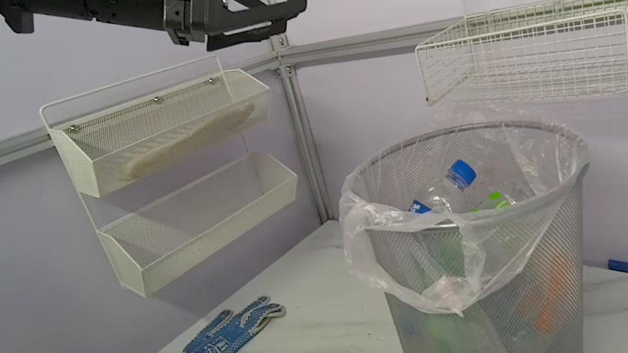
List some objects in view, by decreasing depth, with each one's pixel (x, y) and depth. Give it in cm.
- white wire basket: [148, 248]; 79.8 cm
- white wire basket: [108, 138]; 75.0 cm
- white metal shelf rack: [108, 139]; 75.0 cm
- small blue object: [463, 175]; 52.9 cm
- clear plastic bag: [433, 262]; 39.6 cm

